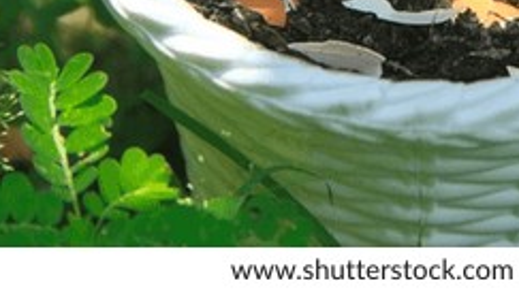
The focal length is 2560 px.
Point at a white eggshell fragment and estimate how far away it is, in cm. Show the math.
Position in the image: (396, 13)
Opposite edges: (344, 3), (449, 20)
Size in pixels = sqrt((449 - 344)^2 + (20 - 3)^2) = 106 px
Actual size: about 2.8 cm
Depth = focal length * actual size / size in pixels = 2560 * 2.8 / 106 = 67.6 cm
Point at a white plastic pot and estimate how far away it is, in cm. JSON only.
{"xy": [453, 129], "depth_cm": 62.7}
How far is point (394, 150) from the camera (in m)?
0.65
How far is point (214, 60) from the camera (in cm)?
64.1
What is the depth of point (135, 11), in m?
0.65
